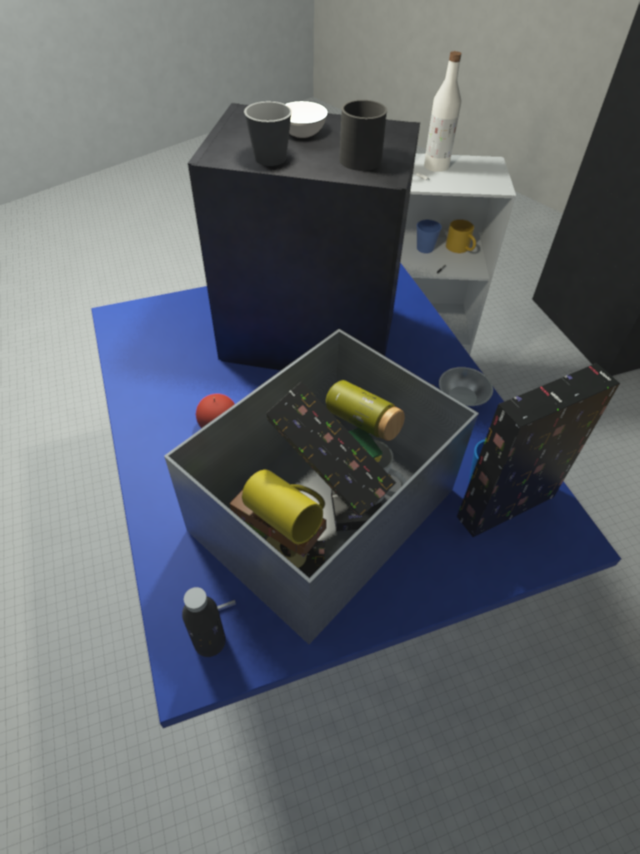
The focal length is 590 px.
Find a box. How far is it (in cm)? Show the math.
Position in the image: (330, 449)
Endpoints: (282, 398), (378, 501)
Span in the image = sqrt((378 - 282)**2 + (501 - 398)**2) = 141 px
Real span ~ 21.0 cm
Distance from the camera = focal length * real span / span in the image = 590 * 21.0 / 141 = 87.9 cm
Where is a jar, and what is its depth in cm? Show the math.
Position in the image: (365, 410)
Endpoints: (328, 392), (400, 428)
Span in the image = sqrt((400 - 328)**2 + (428 - 392)**2) = 80 px
Real span ~ 13.7 cm
Distance from the camera = focal length * real span / span in the image = 590 * 13.7 / 80 = 101.0 cm
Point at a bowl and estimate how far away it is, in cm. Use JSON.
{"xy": [306, 115], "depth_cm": 108.5}
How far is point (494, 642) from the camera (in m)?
1.71
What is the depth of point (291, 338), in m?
1.24
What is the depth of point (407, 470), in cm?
114.6
